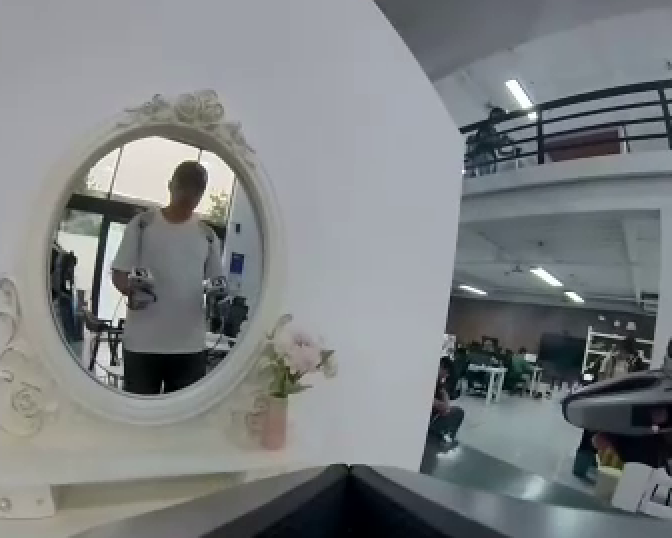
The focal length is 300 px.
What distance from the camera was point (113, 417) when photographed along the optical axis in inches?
18.89

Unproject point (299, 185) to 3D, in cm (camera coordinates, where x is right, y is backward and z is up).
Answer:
(-9.3, -75.9, 21.2)

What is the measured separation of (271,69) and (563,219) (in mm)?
3084

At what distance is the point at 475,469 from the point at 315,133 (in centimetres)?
299.9

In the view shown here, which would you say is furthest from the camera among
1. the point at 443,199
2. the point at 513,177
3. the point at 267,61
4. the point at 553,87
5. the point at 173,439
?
the point at 553,87

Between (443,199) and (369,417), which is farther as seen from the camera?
(443,199)

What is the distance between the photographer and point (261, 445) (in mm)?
611

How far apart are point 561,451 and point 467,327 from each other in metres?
2.650

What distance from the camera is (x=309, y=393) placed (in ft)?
2.520

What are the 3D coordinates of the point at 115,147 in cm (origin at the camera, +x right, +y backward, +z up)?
(-44.1, -53.0, 25.9)

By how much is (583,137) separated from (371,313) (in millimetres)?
3244

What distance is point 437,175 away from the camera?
115.6 cm

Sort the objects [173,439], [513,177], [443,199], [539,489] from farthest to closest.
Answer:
[513,177] > [539,489] > [443,199] > [173,439]

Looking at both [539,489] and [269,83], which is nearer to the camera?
[269,83]

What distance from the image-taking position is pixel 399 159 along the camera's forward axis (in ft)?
3.304

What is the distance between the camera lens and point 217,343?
0.652 metres

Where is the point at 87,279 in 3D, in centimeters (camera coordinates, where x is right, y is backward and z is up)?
(-49.8, -51.5, -0.4)

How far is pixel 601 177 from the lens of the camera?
2112 millimetres

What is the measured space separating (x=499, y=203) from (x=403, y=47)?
2439 millimetres

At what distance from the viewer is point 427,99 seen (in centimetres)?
113.7

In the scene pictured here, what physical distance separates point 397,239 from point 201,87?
2.292 feet

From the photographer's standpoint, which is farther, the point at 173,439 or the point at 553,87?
the point at 553,87

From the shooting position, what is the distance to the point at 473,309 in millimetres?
5163
